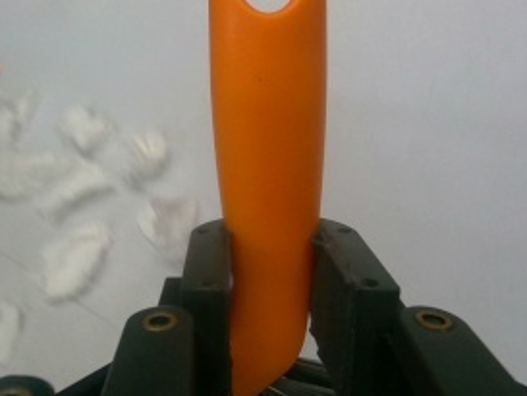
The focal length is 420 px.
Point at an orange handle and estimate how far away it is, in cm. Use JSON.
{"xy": [269, 55], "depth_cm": 8.0}
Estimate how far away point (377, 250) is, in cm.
19.2
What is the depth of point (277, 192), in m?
0.09
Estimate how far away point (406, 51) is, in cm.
24.0
